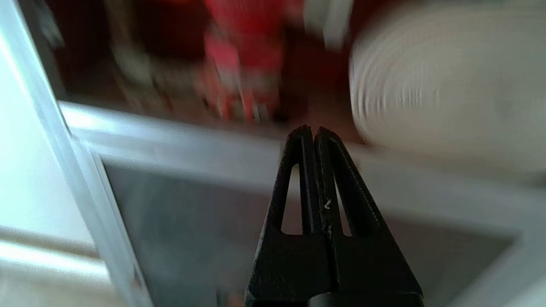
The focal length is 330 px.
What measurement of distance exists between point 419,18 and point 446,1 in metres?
0.028

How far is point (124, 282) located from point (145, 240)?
187 mm

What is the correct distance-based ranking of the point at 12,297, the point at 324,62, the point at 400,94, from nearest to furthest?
the point at 400,94, the point at 324,62, the point at 12,297

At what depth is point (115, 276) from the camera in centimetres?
67.4

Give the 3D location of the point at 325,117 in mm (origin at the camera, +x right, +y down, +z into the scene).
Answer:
(69, -47, 426)

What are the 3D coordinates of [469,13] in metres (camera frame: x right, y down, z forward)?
(0.180, -0.128, 0.289)

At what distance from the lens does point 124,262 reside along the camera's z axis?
62.6 cm

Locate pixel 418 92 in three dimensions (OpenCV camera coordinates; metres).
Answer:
(0.156, -0.066, 0.342)

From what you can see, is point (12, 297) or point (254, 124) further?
point (12, 297)

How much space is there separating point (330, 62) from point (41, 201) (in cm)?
91.8

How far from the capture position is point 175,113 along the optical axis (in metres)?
0.410

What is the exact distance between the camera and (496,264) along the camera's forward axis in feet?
1.457

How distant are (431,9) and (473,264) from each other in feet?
1.177

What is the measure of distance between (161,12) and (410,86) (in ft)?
1.073

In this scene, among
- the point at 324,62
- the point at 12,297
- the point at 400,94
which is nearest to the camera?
the point at 400,94

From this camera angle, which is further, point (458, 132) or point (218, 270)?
point (218, 270)

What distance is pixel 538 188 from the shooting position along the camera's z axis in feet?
1.169

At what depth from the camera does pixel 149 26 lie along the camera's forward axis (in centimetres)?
42.7

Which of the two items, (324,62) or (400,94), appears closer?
(400,94)

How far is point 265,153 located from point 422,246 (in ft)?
0.850

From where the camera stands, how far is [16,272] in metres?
1.209

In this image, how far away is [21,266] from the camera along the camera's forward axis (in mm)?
1179

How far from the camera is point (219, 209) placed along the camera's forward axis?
1.544 ft
